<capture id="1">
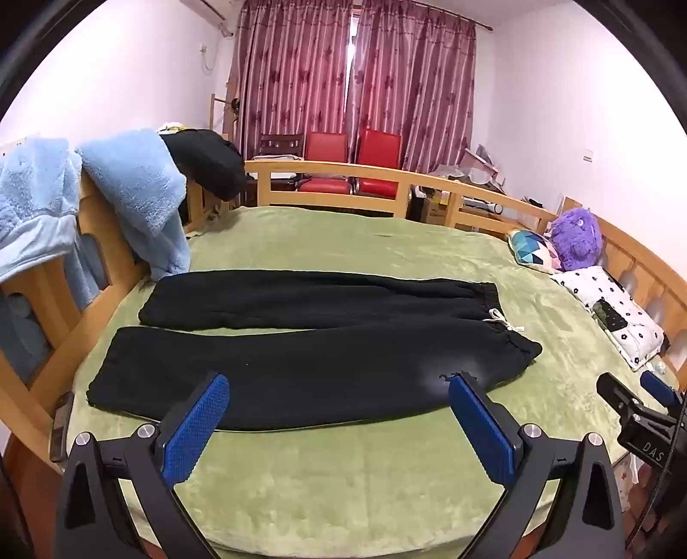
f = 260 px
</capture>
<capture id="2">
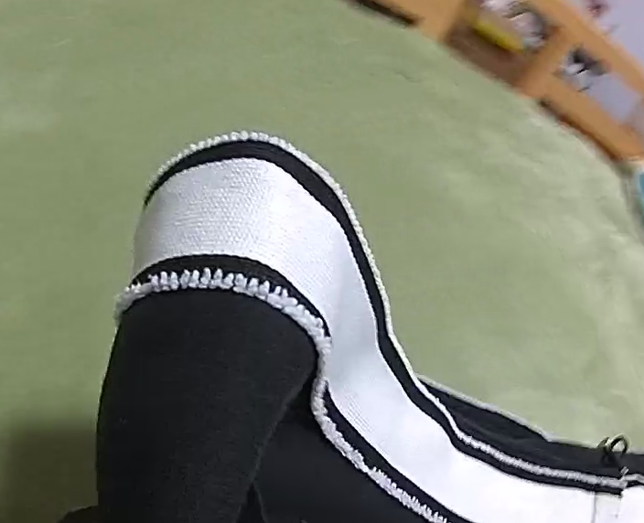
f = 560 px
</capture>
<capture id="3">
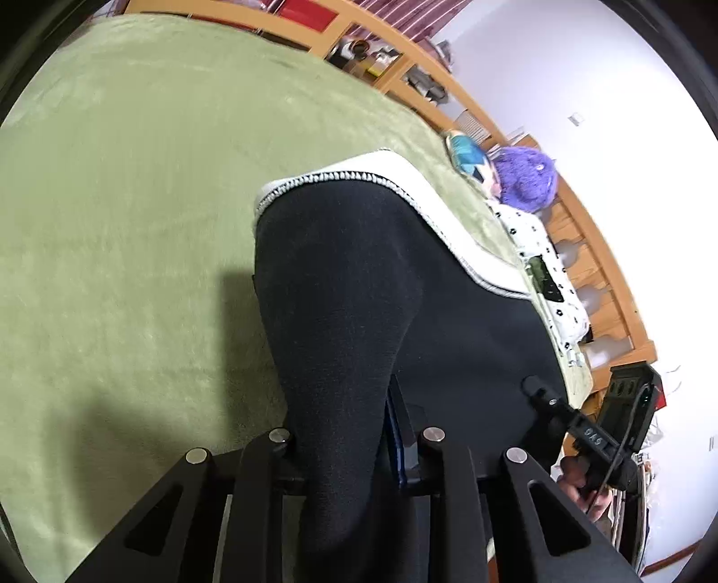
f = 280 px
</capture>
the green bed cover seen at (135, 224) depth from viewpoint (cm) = 14.5
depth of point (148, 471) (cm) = 9.6
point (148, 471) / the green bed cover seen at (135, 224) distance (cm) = 16.1
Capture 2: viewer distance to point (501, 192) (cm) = 70.8
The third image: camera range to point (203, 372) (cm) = 14.2
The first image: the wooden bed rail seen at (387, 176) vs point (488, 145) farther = point (488, 145)
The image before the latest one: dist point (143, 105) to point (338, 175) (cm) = 18.1
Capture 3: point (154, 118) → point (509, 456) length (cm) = 38.7
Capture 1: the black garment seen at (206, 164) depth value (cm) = 71.0
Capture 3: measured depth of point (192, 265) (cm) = 16.5
